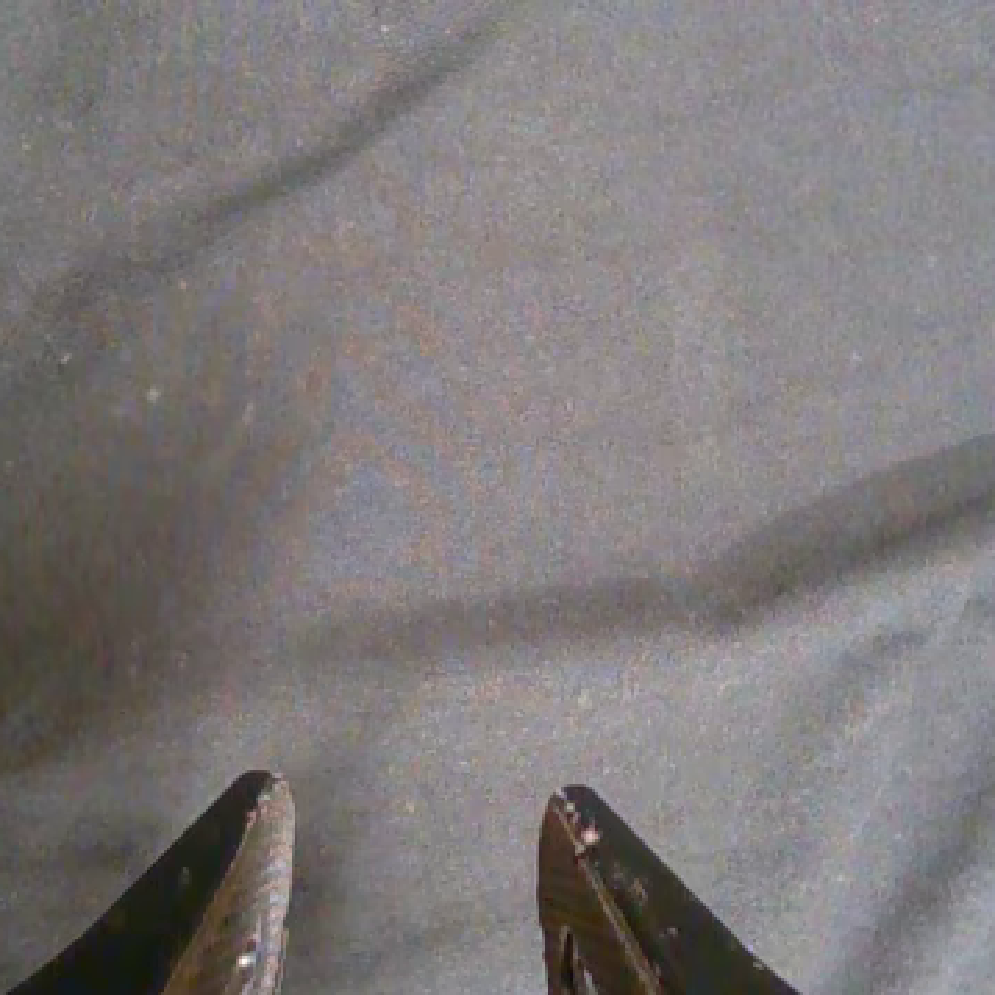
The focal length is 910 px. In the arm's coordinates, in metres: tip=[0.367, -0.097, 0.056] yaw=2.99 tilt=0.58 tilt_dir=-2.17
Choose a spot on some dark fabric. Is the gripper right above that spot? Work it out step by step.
Dark fabric: at (459, 404)
Going straight down, the gripper lands at: (316, 714)
Error right in the image ≈ 0.026 m
Error up in the image ≈ 0.056 m
Image right, in the arm's axes = (cos(yaw), sin(yaw)) = (cos(2.99), sin(2.99)) = (-0.989, 0.151)
Image up, in the arm's axes = (-sin(yaw), cos(yaw)) = (-0.151, -0.989)
Move = error right * image right + error up * image up = 0.026 * (-0.989, 0.151) + 0.056 * (-0.151, -0.989) = (-0.034, -0.051) m
Target = tip + move = (0.367, -0.097) + (-0.034, -0.051) = (0.333, -0.148) m
Length of the move = sqrt((-0.034)^2 + (-0.051)^2) = 0.061 m
Lined up (within 0.02 m)? 0.061 >= 0.02, so no
